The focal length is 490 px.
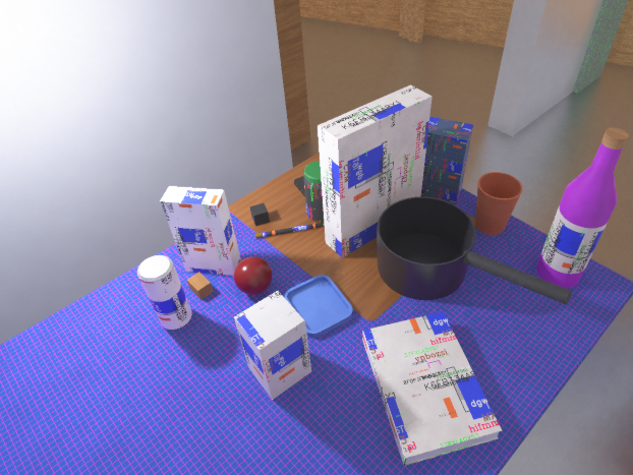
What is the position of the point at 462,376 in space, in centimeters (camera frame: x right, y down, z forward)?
(21.5, 20.5, 71.8)

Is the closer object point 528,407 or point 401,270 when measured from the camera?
point 528,407

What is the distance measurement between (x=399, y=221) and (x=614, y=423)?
1.256 m

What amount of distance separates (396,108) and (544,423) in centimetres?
133.6

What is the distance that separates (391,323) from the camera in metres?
0.790

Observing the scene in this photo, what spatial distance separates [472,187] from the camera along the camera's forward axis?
2.483 m

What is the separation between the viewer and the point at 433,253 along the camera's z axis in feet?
3.019

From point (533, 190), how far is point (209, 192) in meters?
2.080

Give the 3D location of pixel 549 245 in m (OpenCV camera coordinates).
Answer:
(0.400, 0.014, 0.821)

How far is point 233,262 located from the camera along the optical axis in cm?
90.0

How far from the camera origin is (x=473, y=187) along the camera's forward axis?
2.482 m

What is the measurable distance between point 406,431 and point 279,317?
23.1 cm

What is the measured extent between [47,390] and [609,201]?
2.955 ft

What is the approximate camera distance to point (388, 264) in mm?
837

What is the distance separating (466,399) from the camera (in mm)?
694

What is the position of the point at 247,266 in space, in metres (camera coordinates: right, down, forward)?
(-0.117, 0.050, 0.844)

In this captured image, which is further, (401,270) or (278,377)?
(401,270)

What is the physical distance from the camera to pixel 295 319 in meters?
0.676

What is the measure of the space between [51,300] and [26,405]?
0.566 meters

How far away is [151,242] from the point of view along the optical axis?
139.0cm
